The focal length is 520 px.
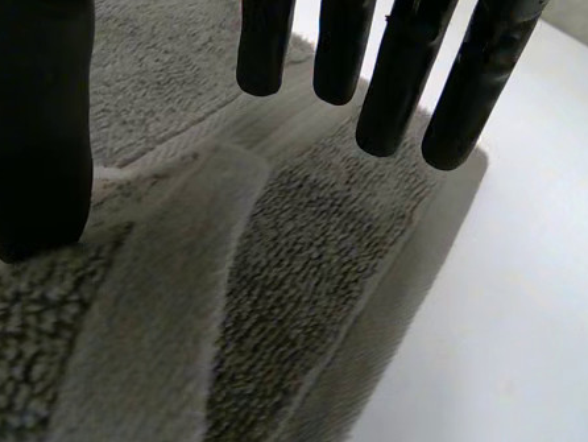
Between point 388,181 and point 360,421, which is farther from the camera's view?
point 388,181

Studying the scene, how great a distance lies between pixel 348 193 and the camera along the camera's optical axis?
0.20 m

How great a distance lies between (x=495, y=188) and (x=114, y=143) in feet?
0.57

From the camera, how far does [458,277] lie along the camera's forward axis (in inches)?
7.72

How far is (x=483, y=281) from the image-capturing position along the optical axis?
200mm

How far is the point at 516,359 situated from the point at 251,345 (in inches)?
3.67

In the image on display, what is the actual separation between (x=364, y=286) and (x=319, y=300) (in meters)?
0.02

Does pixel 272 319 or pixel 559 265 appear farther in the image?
pixel 559 265

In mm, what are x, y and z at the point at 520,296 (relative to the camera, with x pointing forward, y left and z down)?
(202, -86, 28)

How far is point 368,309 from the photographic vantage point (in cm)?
16.8

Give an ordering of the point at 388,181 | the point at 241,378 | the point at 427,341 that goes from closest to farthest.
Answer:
the point at 241,378 → the point at 427,341 → the point at 388,181

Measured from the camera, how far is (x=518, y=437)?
0.16m

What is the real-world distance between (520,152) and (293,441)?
223 millimetres

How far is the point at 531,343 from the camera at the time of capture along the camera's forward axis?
18.6 cm

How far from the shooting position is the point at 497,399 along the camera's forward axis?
163 mm

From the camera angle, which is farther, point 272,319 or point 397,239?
point 397,239

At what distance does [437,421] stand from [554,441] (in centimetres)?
4.0

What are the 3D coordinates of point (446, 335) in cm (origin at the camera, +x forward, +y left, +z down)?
(17.4, -5.0, 3.8)

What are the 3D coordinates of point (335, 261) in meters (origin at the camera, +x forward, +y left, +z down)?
(0.177, -0.014, 0.014)

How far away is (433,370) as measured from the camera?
6.41 inches

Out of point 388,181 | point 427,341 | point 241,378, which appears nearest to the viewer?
point 241,378

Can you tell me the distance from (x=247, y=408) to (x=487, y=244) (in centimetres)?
13.1

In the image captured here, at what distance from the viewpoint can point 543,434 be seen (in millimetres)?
161
